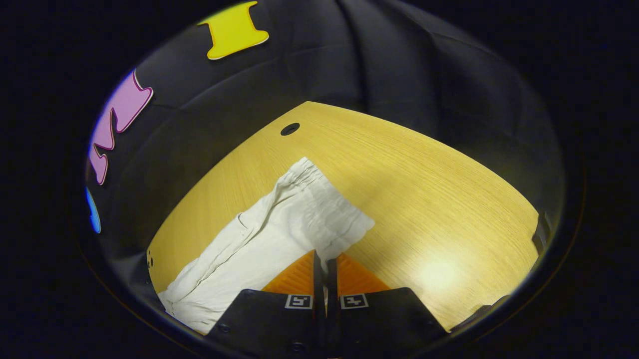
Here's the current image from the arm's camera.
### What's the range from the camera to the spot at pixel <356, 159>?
about 9.8 inches

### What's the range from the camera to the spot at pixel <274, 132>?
about 16.8 inches

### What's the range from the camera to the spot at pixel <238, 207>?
about 10.4 inches

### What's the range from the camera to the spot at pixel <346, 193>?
about 8.3 inches

